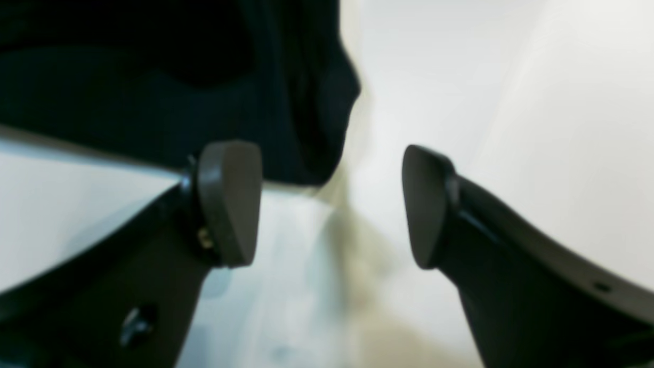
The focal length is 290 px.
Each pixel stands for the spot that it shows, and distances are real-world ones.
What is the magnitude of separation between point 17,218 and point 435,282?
24.1 cm

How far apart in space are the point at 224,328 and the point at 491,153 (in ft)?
0.62

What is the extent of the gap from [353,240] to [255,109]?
0.306 ft

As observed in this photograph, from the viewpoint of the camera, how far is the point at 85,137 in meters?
0.16

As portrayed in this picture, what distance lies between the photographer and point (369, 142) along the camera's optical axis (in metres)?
0.17

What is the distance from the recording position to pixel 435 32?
6.79 inches

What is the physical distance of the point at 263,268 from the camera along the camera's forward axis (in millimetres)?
164

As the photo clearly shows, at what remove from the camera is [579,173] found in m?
0.19

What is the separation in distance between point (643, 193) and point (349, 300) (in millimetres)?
217

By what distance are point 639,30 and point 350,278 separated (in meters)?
0.26

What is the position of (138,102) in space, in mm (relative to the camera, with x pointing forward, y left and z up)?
(167, 107, 46)

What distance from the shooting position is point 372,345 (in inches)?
6.78

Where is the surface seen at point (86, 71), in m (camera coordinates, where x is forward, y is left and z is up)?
(0.162, 0.133, 0.062)

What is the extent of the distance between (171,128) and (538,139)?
224 mm

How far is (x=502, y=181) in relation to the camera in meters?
0.18

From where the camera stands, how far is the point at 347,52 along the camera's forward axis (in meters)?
0.17

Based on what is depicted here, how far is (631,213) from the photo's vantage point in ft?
0.64

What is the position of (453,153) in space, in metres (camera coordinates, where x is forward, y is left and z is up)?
(0.176, -0.077, 0.018)
